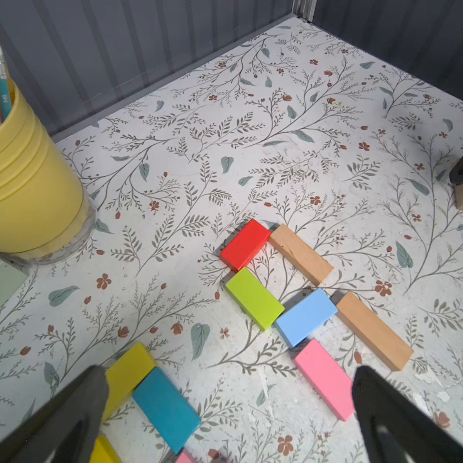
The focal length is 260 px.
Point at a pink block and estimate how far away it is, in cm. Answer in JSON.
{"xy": [314, 362], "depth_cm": 24.4}
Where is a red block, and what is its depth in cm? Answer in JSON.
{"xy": [252, 237], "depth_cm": 30.4}
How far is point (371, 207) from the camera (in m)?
0.341
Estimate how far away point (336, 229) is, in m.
0.327
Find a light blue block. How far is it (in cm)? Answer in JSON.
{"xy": [299, 322], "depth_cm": 26.0}
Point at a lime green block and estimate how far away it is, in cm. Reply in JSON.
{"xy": [263, 307], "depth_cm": 26.8}
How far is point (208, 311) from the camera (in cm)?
28.1
